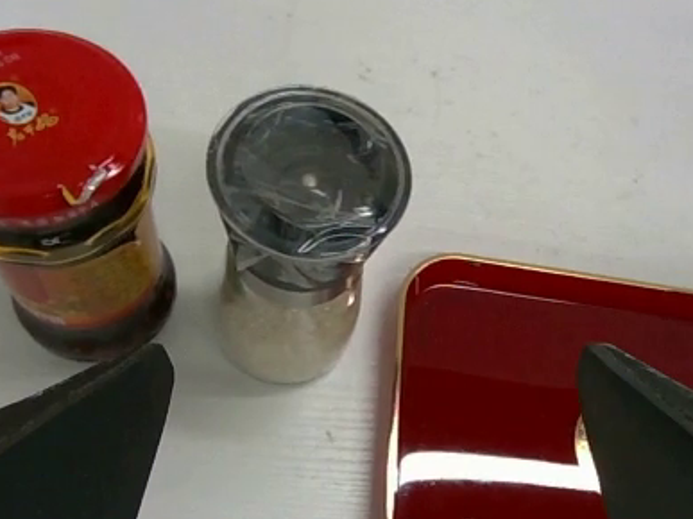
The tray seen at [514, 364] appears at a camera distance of 0.336m.
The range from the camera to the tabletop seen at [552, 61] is 0.439m.
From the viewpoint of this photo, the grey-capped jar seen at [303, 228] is 0.206m away.
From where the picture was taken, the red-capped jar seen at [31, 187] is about 0.194m away.
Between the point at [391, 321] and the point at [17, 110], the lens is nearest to the point at [17, 110].
